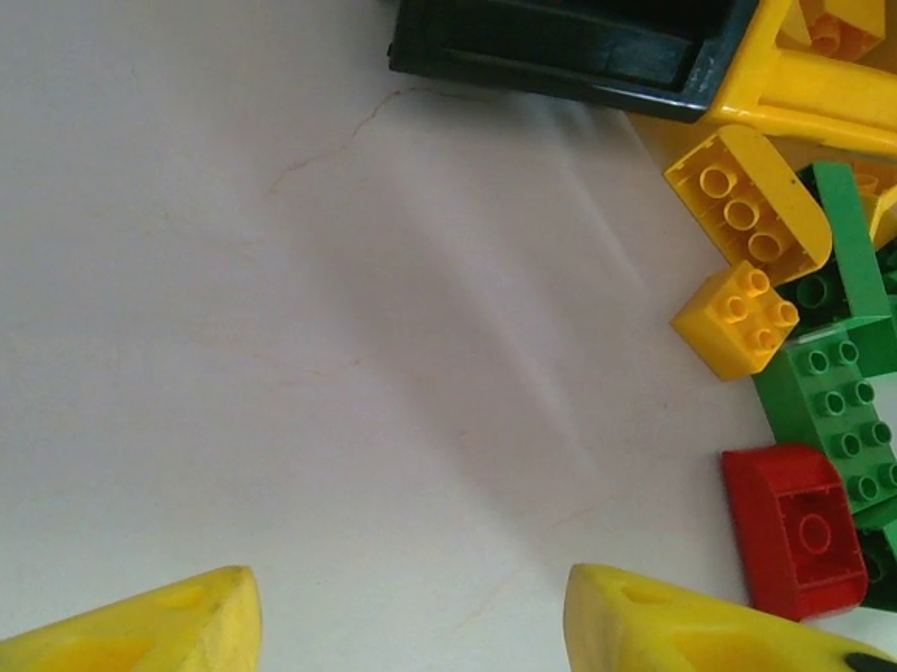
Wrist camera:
**Could you tell me how long the red brick at 789,527 is in the real world, in millimeters?**
57

**What does the red brick at 789,527 measure across, in millimeters?**
39

**Please report the distance between the lens and the green brick at 837,401. Answer in millimeters.**
223

**how far is it the green brick at 837,401 to the red brick at 789,527
Answer in millimeters.**
53

**For this image, determine the depth of the red brick at 789,527. Answer in millimeters.**
208

